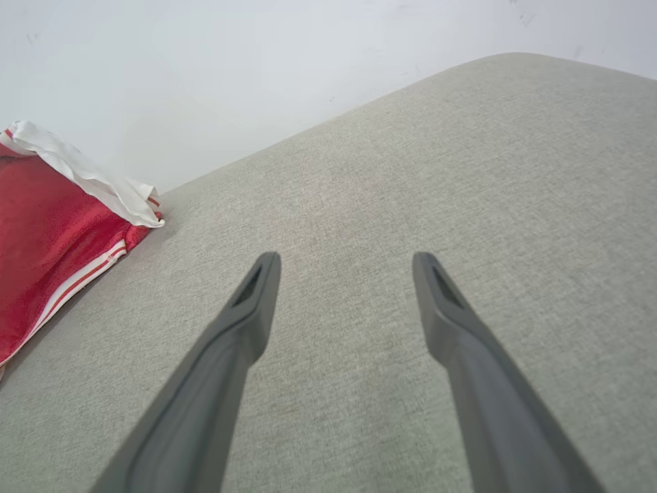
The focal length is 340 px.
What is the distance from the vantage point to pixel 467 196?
23.2 cm

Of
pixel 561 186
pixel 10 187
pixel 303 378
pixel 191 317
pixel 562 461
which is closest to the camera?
pixel 562 461

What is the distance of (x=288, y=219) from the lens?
0.28m

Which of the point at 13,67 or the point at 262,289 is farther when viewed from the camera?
the point at 13,67

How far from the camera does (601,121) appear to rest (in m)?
0.24

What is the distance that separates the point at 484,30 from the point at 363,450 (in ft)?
2.21

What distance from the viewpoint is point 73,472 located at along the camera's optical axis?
0.639 ft

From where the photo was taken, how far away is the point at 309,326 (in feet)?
0.67

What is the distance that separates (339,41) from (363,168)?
0.36m

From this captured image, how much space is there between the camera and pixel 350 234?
0.801ft

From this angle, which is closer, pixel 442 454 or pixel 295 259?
pixel 442 454

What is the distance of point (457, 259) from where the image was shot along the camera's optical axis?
19.9 centimetres

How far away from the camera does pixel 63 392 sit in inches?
9.39

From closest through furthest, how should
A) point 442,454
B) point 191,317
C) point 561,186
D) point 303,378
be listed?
point 442,454 < point 303,378 < point 561,186 < point 191,317

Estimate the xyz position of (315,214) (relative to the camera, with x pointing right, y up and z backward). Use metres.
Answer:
(-0.011, 0.026, -0.275)

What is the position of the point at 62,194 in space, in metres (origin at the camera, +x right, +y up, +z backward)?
(-0.251, 0.049, -0.320)

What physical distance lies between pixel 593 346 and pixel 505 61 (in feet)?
1.26

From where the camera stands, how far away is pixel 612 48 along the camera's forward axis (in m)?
0.60

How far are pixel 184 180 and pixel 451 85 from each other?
0.50 m

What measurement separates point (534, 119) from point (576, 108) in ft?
0.12

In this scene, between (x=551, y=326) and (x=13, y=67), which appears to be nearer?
(x=551, y=326)

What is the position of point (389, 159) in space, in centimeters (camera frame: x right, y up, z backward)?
(5.4, 7.9, -29.9)

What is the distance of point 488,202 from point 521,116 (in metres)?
0.12
